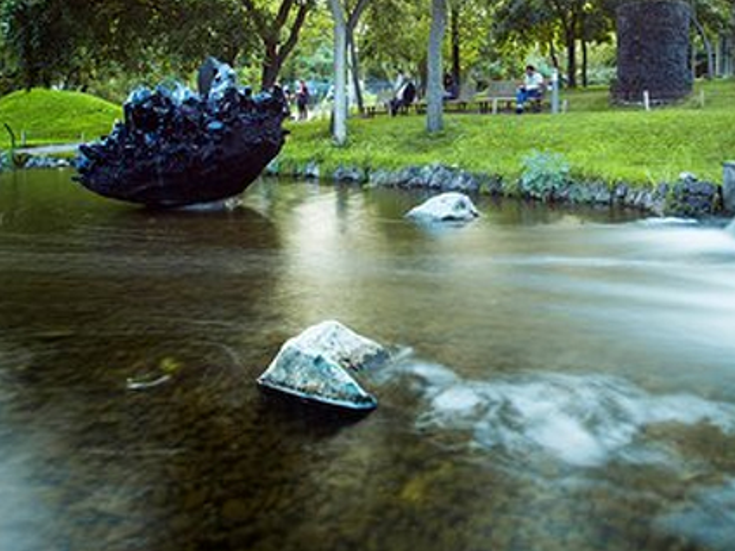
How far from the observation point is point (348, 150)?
76.5 feet

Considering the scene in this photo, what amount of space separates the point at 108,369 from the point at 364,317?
91.0 inches

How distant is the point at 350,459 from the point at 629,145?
1481 centimetres

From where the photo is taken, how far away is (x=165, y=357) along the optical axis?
258 inches

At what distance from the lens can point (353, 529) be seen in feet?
12.4

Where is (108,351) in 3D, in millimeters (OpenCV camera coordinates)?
(-1918, 567, 6746)

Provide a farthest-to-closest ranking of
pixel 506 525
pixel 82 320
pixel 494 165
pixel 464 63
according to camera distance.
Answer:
pixel 464 63, pixel 494 165, pixel 82 320, pixel 506 525

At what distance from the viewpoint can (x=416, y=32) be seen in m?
44.5

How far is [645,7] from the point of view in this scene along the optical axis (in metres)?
24.2

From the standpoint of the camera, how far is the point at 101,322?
7713mm

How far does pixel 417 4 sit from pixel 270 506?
3401 centimetres

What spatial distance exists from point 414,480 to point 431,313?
3629 mm

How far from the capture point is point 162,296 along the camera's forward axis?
8.77 metres

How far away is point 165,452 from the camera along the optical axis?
4672 millimetres

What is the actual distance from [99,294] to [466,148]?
43.9ft

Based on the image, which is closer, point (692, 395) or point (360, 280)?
point (692, 395)

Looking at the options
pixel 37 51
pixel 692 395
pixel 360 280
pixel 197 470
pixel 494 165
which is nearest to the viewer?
pixel 197 470

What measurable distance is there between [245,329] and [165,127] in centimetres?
905

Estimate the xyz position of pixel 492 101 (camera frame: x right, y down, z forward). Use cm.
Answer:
(415, -578, 2844)

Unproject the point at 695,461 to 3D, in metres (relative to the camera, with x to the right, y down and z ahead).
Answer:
(1.65, 0.94, 4.24)

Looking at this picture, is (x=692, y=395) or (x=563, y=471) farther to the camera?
(x=692, y=395)

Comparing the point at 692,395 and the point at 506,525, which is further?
the point at 692,395

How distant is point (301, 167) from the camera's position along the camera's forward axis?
2352 centimetres
